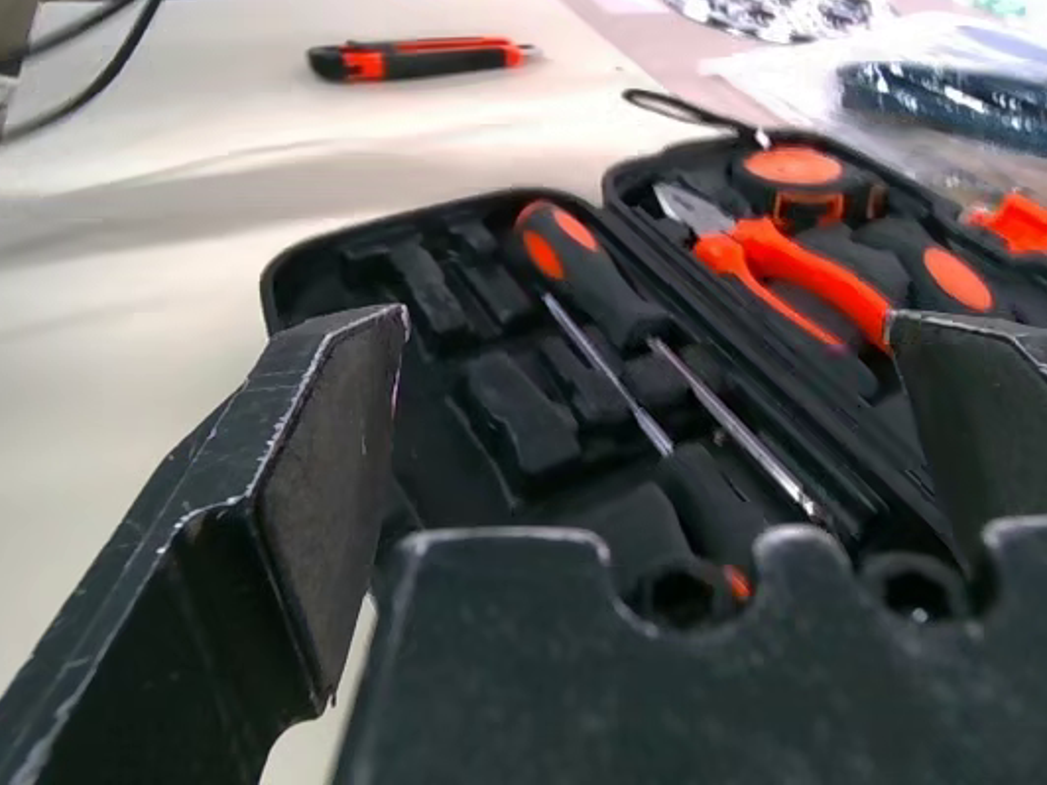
Operator: If a marble started at the thin shaft near (727, 420) and rolled straight toward the left edge of the photo, would it cross the photo's centre line? Answer in JSON.
Robot: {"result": "yes"}
Operator: With image rows numbered from the top starting at zero, is the row number of the orange-and-black handle near (573, 262) smaller than that of the thin shaft near (727, 420)? Answer in JSON.
Robot: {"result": "yes"}
